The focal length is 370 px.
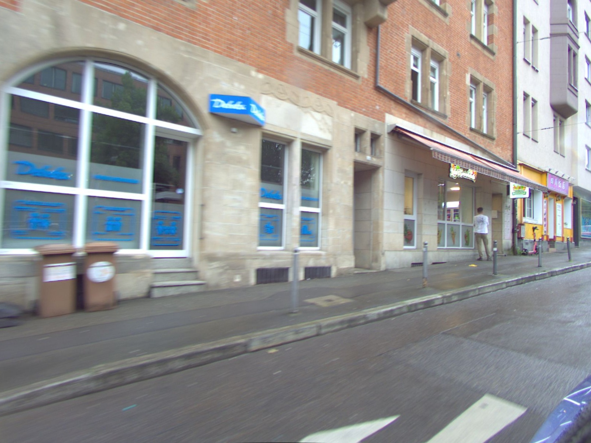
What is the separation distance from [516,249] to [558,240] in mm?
5502

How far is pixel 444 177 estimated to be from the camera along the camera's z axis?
12.8m

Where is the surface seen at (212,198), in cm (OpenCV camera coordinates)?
(-152, -40, 670)

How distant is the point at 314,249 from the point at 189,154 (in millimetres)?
3404

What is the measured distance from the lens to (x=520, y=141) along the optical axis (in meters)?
16.6

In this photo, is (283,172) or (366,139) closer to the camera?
(283,172)

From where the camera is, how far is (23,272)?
4768 mm

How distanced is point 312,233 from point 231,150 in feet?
9.50

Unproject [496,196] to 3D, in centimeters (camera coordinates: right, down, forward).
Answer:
(842, -99, 1570)

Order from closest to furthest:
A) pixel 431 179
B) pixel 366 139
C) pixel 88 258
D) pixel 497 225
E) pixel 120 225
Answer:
1. pixel 88 258
2. pixel 120 225
3. pixel 366 139
4. pixel 431 179
5. pixel 497 225

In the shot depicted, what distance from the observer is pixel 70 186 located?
17.8 ft

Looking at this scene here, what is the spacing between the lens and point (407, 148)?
10.8m

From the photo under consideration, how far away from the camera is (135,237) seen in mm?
6071

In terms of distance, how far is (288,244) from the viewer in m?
8.10

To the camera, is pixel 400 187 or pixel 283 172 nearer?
pixel 283 172

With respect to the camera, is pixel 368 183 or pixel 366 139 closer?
pixel 366 139

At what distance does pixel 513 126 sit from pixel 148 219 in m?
15.9

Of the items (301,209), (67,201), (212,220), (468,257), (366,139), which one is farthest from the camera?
(468,257)

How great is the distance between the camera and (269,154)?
11452 mm

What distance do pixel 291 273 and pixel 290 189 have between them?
178 cm

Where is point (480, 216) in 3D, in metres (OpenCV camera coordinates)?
(6.57, -0.17, 13.35)

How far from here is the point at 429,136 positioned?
11480 millimetres

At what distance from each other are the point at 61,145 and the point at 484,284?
10849 mm
